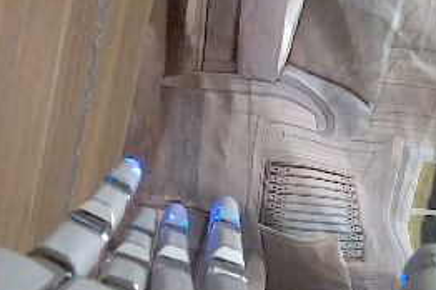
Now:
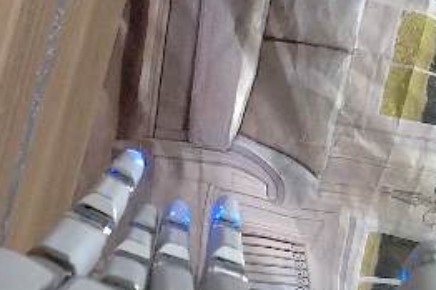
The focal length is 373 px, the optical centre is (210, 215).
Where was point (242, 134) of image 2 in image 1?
[290, 63]
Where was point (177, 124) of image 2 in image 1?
[225, 55]
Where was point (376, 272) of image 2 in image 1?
[429, 204]
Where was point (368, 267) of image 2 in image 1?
[421, 199]
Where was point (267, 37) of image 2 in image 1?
out of view
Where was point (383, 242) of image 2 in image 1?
out of view
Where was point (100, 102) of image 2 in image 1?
[148, 37]
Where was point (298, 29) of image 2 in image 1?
out of view
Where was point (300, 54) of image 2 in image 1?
out of view
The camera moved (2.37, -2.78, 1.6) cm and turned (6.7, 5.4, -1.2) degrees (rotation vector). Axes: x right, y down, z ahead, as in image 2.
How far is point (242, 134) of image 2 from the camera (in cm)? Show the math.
Same point in image 1: (290, 63)
Lens distortion: small, but non-square pixels can throw off triangulation
Depth ~ 62.2 cm
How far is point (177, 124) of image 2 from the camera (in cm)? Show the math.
Same point in image 1: (225, 55)
Lens distortion: small, but non-square pixels can throw off triangulation
Depth ~ 56.6 cm
